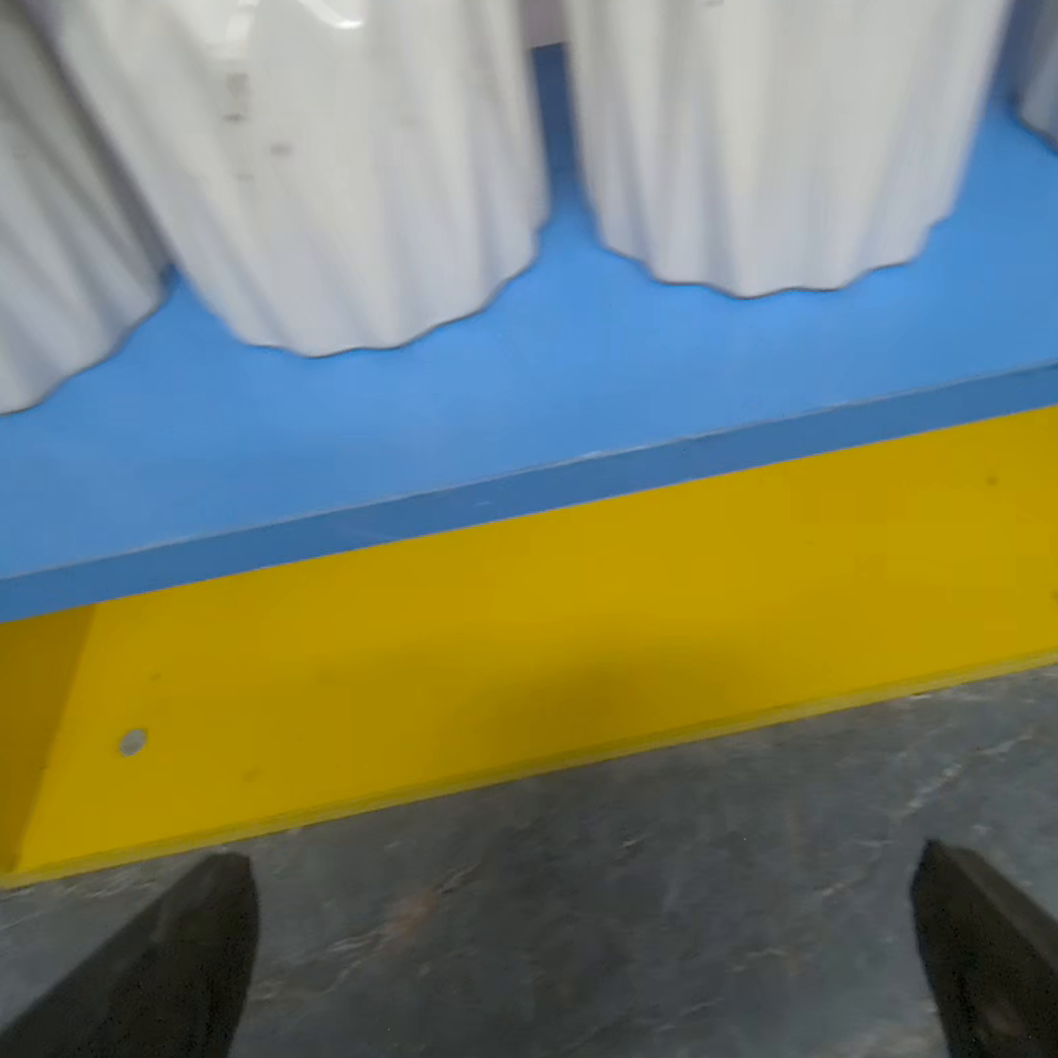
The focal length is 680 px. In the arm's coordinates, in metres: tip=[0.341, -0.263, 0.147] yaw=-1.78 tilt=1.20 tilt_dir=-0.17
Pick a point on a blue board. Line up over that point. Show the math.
Blue board: pixel (214, 457)
Where the gripper would land: (609, 1028)
Offset right in the picture: about -0.073 m
Offset up in the picture: about 0.075 m
Picture right, in the arm's axes = (cos(yaw), sin(yaw)) = (cos(-1.78), sin(-1.78)) = (-0.208, -0.978)
Picture up, in the arm's axes = (-sin(yaw), cos(yaw)) = (0.978, -0.208)
Move = offset right * picture right + offset up * picture up = -0.073 * (-0.208, -0.978) + 0.075 * (0.978, -0.208) = (0.089, 0.056) m
New position = tip + move = (0.341, -0.263) + (0.089, 0.056) = (0.430, -0.207) m
Distance to move = sqrt(0.089^2 + 0.056^2) = 0.105 m
Lined up before the move (within 0.02 m)? 0.105 >= 0.02, so no
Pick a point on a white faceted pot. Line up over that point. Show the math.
White faceted pot: pixel (781, 40)
Where the gripper would land: (609, 1028)
Offset right in the picture: about 0.041 m
Offset up in the picture: about 0.108 m
Picture right, in the arm's axes = (cos(yaw), sin(yaw)) = (cos(-1.78), sin(-1.78)) = (-0.208, -0.978)
Picture up, in the arm's axes = (-sin(yaw), cos(yaw)) = (0.978, -0.208)
Move = offset right * picture right + offset up * picture up = 0.041 * (-0.208, -0.978) + 0.108 * (0.978, -0.208) = (0.097, -0.063) m
New position = tip + move = (0.341, -0.263) + (0.097, -0.063) = (0.438, -0.326) m
Distance to move = sqrt(0.097^2 + (-0.063)^2) = 0.116 m
Lined up before the move (within 0.02 m)? 0.116 >= 0.02, so no
